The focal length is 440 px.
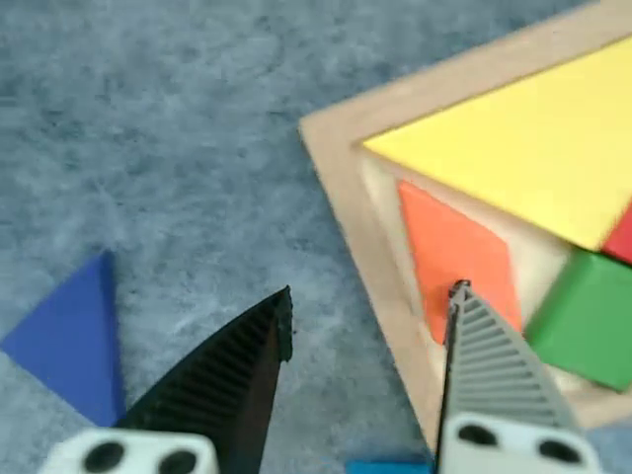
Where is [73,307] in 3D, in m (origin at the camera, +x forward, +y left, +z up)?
(0.127, 0.069, -0.020)

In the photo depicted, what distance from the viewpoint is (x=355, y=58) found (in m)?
0.110

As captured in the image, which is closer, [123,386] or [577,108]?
[577,108]

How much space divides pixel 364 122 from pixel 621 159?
62 millimetres

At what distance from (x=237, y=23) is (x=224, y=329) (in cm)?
7.3

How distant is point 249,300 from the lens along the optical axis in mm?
134

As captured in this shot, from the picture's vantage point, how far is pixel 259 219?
0.410 feet

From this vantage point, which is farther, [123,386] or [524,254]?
[123,386]

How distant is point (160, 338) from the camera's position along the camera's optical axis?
0.460 ft

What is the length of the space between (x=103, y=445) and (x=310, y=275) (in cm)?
7.1

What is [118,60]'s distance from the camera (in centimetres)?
11.1

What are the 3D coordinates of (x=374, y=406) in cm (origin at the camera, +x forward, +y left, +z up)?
(14.7, -1.9, -5.5)

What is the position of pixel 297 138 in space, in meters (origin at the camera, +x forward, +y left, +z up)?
(0.117, 0.005, 0.026)

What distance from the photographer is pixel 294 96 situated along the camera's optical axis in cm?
11.3

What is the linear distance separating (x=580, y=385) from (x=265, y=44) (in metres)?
0.135

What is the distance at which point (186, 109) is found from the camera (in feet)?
0.377

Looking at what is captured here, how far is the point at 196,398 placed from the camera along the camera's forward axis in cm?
8.8

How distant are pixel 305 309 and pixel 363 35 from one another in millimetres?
77

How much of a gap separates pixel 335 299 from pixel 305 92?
6.0 centimetres

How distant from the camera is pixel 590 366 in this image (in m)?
0.129

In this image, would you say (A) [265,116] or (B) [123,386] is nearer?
(A) [265,116]
